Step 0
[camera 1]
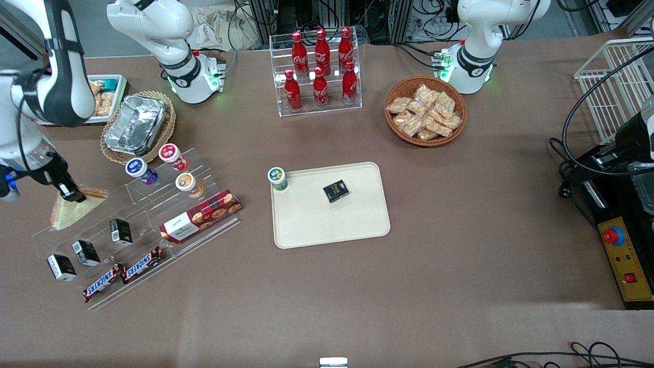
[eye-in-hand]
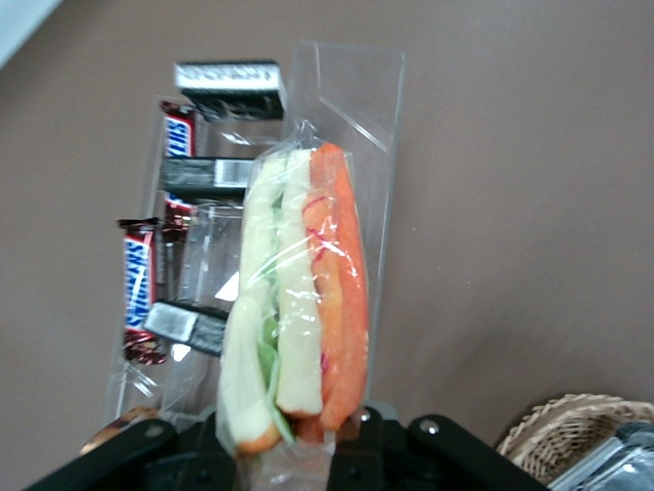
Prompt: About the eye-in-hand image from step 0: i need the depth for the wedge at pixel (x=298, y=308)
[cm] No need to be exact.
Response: 11

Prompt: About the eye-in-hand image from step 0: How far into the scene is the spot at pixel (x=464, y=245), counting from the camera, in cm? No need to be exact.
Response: 40

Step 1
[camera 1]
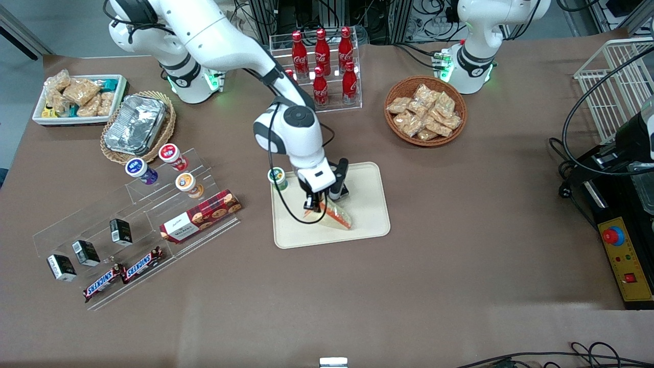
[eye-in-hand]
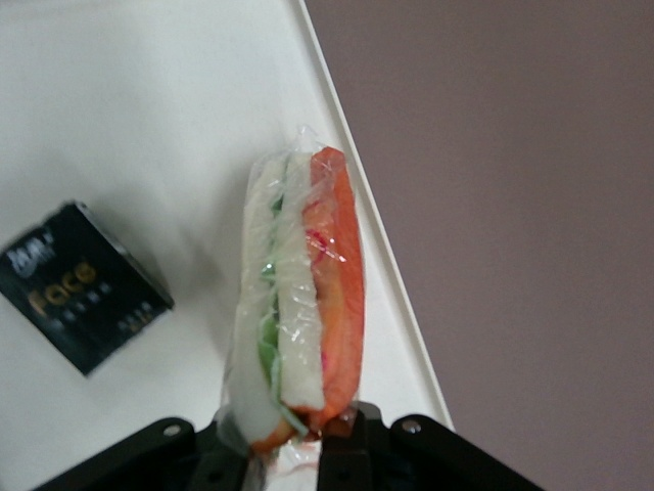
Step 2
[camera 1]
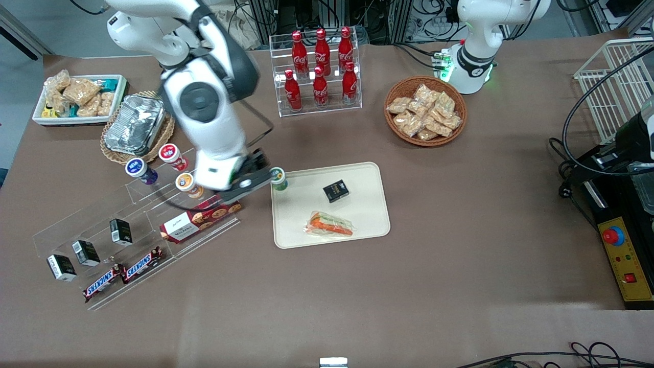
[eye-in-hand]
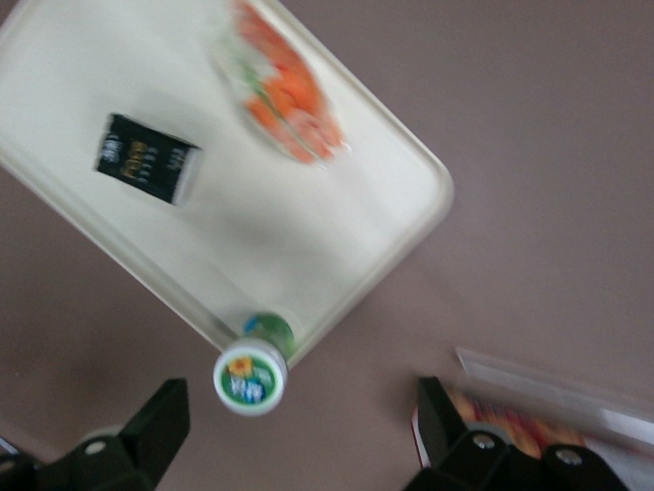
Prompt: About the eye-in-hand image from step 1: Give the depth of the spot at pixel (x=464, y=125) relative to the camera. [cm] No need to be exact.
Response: 29

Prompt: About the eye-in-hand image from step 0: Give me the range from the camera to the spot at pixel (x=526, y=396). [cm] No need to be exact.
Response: 39

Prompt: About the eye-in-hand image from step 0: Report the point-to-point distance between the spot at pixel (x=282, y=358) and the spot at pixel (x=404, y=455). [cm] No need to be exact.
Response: 4

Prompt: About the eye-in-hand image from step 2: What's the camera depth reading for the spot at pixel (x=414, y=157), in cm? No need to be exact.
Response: 35

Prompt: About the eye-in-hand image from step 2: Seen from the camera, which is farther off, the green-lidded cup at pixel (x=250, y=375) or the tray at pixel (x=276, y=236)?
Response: tray

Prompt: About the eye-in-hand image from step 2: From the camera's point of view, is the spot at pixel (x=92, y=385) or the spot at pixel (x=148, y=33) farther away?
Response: spot at pixel (x=92, y=385)

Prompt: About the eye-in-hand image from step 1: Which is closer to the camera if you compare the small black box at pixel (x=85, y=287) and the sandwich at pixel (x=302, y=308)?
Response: sandwich

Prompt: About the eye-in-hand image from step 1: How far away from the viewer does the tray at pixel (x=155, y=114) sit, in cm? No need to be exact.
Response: 23

